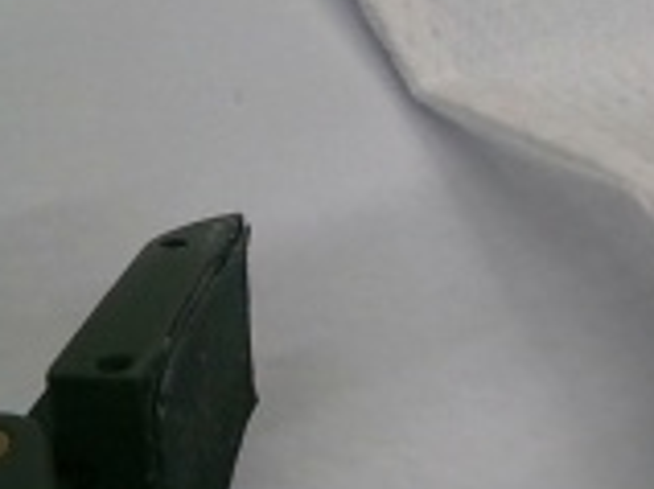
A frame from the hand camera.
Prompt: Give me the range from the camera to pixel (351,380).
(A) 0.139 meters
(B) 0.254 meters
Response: (A)

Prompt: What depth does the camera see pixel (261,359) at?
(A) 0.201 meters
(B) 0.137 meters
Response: (B)

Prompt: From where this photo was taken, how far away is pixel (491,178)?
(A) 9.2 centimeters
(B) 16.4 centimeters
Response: (B)

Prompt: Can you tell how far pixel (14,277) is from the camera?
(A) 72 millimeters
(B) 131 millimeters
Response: (B)

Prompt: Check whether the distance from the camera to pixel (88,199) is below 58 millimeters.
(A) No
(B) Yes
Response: (A)

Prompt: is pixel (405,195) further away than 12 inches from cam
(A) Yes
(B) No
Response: (B)

